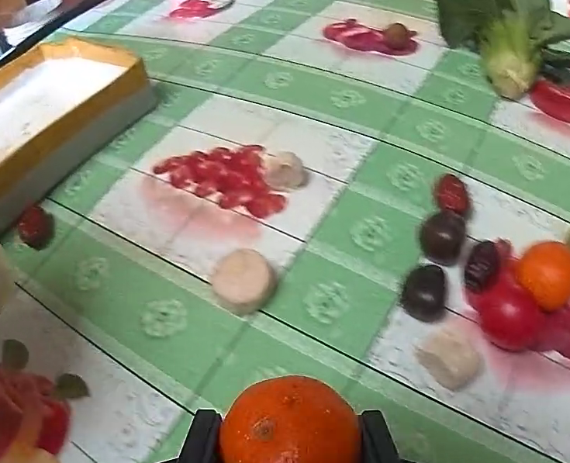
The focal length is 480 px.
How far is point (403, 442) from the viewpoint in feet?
0.596

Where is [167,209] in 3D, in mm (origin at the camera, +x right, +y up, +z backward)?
(-69, 14, -279)

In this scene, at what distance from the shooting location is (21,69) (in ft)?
1.329

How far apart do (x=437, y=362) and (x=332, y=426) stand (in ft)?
0.356

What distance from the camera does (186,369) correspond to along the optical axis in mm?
212

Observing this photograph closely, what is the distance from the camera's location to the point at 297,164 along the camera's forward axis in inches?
10.57

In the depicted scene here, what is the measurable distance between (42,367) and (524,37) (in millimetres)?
395

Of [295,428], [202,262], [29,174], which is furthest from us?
[29,174]

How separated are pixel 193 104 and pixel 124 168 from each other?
0.077 metres

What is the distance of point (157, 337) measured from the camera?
22.4cm

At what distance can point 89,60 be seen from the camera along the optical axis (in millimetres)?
372

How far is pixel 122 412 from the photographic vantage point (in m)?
0.199

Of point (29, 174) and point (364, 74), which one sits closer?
point (29, 174)

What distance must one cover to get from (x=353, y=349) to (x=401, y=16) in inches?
13.85

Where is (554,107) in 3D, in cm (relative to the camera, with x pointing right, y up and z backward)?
(20.9, 10.4, -32.3)

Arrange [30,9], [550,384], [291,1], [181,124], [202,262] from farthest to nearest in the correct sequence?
[30,9], [291,1], [181,124], [202,262], [550,384]

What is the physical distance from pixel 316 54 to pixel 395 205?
17.9 cm

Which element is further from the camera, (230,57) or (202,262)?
(230,57)

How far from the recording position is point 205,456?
0.088 meters

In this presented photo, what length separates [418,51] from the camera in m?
0.378

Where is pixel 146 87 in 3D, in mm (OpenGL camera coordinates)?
(-102, 110, -334)

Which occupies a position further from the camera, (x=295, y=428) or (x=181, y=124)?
(x=181, y=124)

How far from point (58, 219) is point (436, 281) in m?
0.231
